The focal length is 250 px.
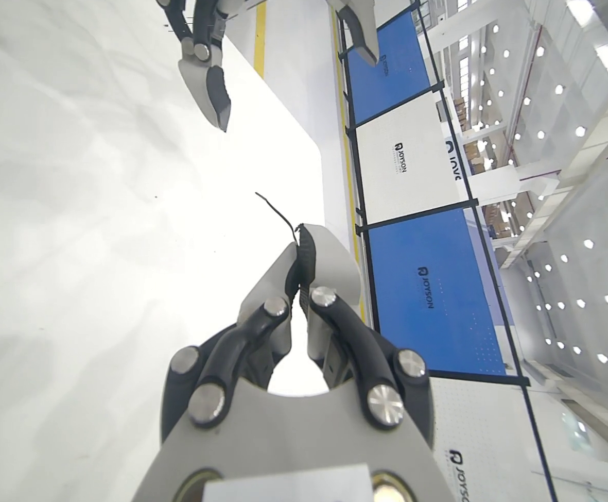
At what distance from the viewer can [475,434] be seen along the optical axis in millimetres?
1610

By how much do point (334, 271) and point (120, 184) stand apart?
0.776 feet

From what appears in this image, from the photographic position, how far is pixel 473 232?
6.502ft

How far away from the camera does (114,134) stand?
0.734 ft

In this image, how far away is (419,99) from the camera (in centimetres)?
246.5

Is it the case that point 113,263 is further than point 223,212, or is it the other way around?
point 223,212

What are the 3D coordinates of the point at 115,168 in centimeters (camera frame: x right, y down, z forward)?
(-18.2, -8.0, 21.9)

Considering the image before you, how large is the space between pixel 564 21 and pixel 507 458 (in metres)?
5.424

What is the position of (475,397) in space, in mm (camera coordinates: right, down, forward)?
(1232, 1041, 1689)

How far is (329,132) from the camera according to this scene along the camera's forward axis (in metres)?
2.350

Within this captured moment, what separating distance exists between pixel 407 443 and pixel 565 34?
5.838 m

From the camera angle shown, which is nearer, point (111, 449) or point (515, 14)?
point (111, 449)

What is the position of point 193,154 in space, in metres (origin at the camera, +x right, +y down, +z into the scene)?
(-0.141, -0.126, 0.296)

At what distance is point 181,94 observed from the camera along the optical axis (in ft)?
0.964

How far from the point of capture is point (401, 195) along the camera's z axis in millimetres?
2394

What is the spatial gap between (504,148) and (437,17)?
3096mm

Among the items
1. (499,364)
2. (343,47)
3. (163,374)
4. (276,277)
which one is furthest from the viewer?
(343,47)

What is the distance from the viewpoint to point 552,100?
4.005 m

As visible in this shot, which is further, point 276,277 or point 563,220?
point 563,220

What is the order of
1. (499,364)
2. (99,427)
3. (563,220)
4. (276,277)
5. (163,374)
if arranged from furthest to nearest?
(563,220) > (499,364) > (163,374) > (99,427) > (276,277)

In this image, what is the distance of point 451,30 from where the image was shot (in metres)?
4.257

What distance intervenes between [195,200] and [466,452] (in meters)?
2.291

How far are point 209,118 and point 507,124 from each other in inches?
287.54
